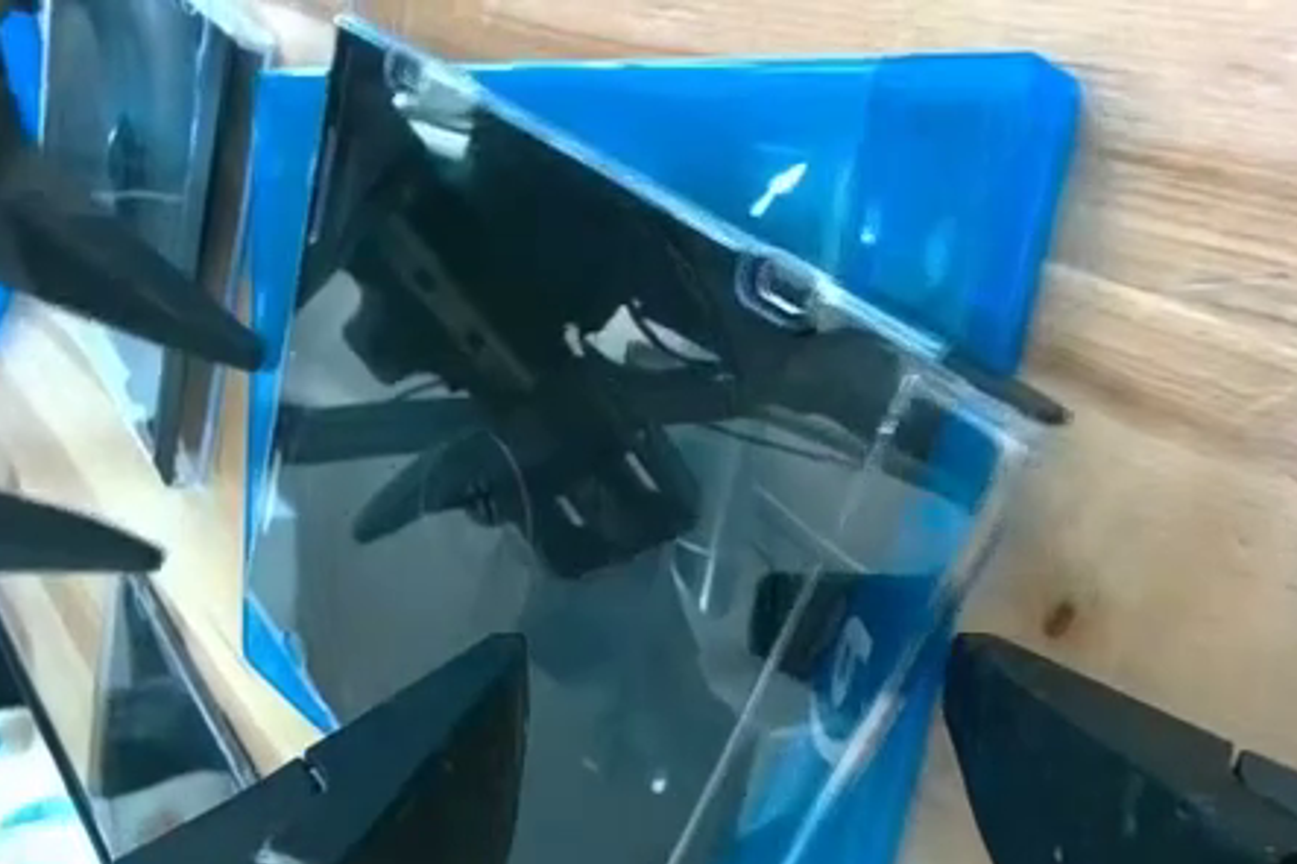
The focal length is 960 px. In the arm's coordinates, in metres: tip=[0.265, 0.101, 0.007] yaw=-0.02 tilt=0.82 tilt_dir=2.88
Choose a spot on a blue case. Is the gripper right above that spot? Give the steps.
Blue case: at (970, 177)
Where the gripper would land: (823, 671)
Gap right in the image ≈ 0.013 m
Gap up in the image ≈ 0.056 m
Image right, in the arm's axes = (cos(yaw), sin(yaw)) = (cos(-0.02), sin(-0.02)) = (1.000, -0.020)
Image up, in the arm's axes = (-sin(yaw), cos(yaw)) = (0.020, 1.000)
Move = gap right * image right + gap up * image up = 0.013 * (1.000, -0.020) + 0.056 * (0.020, 1.000) = (0.014, 0.056) m
New position = tip + move = (0.265, 0.101) + (0.014, 0.056) = (0.279, 0.157) m
Length of the move = sqrt(0.014^2 + 0.056^2) = 0.058 m
Lined up (within 0.02 m)? 0.058 >= 0.02, so no
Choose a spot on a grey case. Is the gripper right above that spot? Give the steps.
Grey case: at (589, 587)
Where the gripper would land: (823, 671)
Gap right in the image ≈ -0.038 m
Gap up in the image ≈ 0.004 m
Image right, in the arm's axes = (cos(yaw), sin(yaw)) = (cos(-0.02), sin(-0.02)) = (1.000, -0.020)
Image up, in the arm's axes = (-sin(yaw), cos(yaw)) = (0.020, 1.000)
Move = gap right * image right + gap up * image up = -0.038 * (1.000, -0.020) + 0.004 * (0.020, 1.000) = (-0.038, 0.005) m
New position = tip + move = (0.265, 0.101) + (-0.038, 0.005) = (0.227, 0.106) m
Length of the move = sqrt((-0.038)^2 + 0.005^2) = 0.038 m
Lined up (within 0.02 m)? 0.038 >= 0.02, so no
